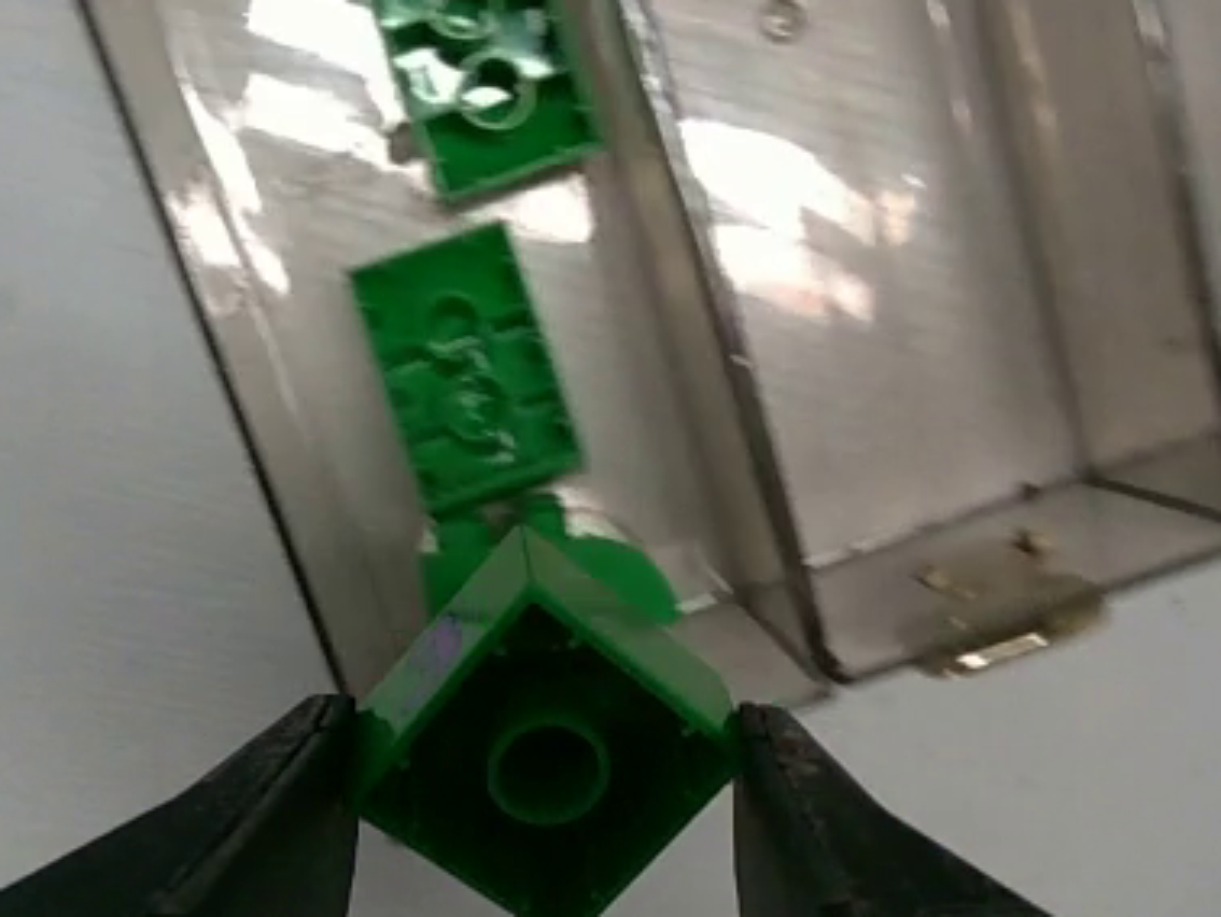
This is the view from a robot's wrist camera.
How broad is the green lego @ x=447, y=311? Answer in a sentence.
To fit around the green lego @ x=447, y=311, the fingers should spread 31 mm.
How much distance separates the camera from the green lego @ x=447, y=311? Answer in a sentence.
The image puts the green lego @ x=447, y=311 at a depth of 237 mm.
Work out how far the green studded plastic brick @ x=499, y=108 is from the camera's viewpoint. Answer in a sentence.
The green studded plastic brick @ x=499, y=108 is at a depth of 236 mm.
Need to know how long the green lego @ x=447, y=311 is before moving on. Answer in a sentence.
Tip to tip, the green lego @ x=447, y=311 measures about 49 mm.
